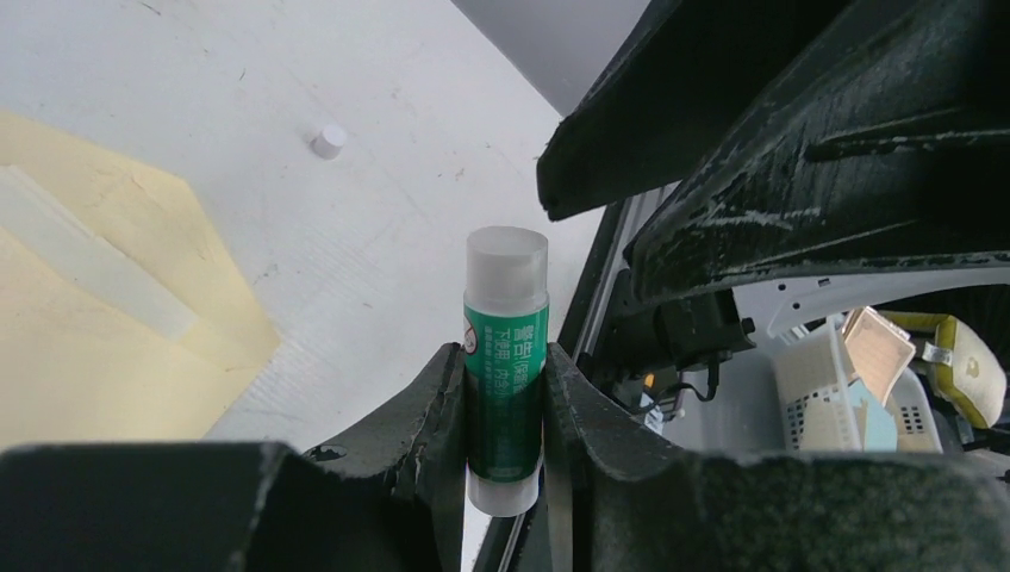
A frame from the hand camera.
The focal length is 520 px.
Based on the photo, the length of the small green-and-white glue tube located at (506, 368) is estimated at 73 mm.
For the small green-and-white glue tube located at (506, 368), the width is 17 mm.
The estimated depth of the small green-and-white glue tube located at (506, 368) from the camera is 117 mm.
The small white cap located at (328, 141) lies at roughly 397 mm from the camera.
